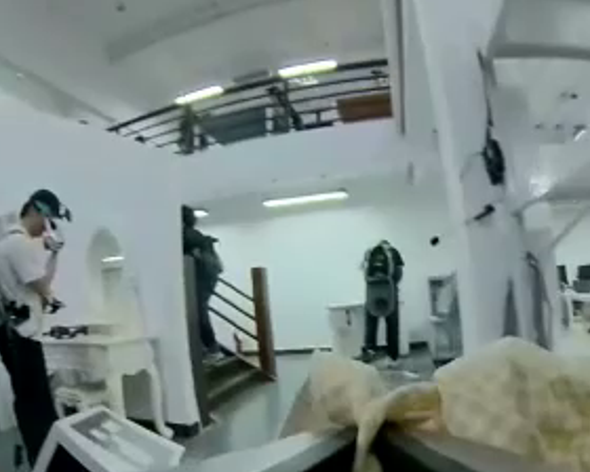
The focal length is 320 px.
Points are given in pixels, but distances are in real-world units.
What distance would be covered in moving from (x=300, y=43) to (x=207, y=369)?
20.686 ft

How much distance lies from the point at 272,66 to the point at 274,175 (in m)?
4.453

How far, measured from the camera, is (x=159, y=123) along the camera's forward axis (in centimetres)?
480.5

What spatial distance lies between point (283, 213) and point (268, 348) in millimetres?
2245

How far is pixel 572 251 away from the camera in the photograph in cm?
443.8

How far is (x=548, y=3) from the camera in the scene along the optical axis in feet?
1.649

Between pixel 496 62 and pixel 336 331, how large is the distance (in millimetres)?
3667

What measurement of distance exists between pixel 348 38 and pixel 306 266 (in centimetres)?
483.3

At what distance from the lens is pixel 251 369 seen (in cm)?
340.9

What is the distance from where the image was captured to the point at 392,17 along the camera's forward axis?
1.855 m

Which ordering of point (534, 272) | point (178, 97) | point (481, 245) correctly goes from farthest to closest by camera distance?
1. point (178, 97)
2. point (481, 245)
3. point (534, 272)

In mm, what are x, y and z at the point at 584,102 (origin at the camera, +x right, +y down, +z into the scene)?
(2697, -1425, 2218)

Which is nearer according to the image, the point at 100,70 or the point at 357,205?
the point at 357,205

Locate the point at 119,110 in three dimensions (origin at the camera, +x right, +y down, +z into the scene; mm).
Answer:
(-3934, -2768, 6826)

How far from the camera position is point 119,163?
8.329ft

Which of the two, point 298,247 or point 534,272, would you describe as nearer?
point 534,272

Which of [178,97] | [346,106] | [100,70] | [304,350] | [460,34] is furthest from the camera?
[178,97]

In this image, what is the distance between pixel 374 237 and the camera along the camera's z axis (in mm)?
4557

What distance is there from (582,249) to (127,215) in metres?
6.777

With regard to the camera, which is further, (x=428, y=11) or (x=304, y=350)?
(x=304, y=350)

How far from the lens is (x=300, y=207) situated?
499.7 centimetres

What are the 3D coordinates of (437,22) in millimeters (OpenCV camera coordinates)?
(414, -700, 867)

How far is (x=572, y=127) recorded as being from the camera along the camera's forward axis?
2.709 metres
